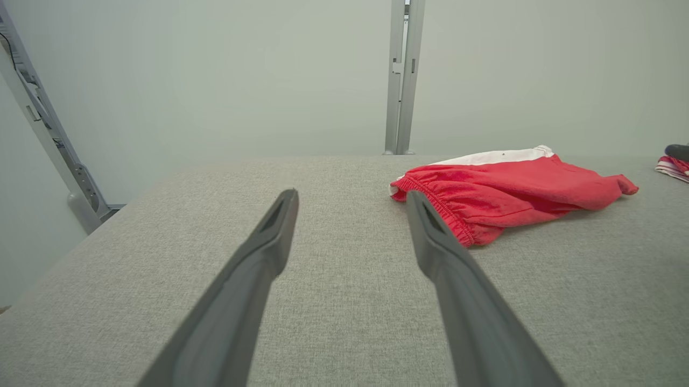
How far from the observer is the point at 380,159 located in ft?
1.550

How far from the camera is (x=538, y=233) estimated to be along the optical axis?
280mm

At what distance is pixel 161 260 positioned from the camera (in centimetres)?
27.4

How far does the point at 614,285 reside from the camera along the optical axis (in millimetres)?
223

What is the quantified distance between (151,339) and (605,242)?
0.441 meters

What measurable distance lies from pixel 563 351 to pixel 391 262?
0.144m

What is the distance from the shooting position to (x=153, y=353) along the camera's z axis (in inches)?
7.65

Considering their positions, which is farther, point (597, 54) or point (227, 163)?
point (597, 54)

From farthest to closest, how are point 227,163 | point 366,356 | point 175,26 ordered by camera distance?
point 175,26
point 227,163
point 366,356

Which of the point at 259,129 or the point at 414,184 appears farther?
the point at 259,129

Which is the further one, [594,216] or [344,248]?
[594,216]

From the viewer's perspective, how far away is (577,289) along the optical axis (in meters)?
0.223

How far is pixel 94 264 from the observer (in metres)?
0.279

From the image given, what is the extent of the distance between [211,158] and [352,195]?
0.660 meters

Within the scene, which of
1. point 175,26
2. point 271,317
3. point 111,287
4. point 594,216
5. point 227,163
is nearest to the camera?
point 271,317

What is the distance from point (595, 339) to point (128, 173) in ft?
3.818

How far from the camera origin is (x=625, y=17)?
2.027 ft

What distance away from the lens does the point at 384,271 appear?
248 mm

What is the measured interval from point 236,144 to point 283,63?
29.3 centimetres

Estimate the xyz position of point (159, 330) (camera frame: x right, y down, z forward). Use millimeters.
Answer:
(-152, 122, 209)

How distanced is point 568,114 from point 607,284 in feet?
2.421

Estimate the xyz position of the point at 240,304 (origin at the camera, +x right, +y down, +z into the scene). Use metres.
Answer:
(-0.025, 0.029, 0.062)

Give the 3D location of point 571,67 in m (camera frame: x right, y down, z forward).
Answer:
(0.616, -0.317, 0.685)
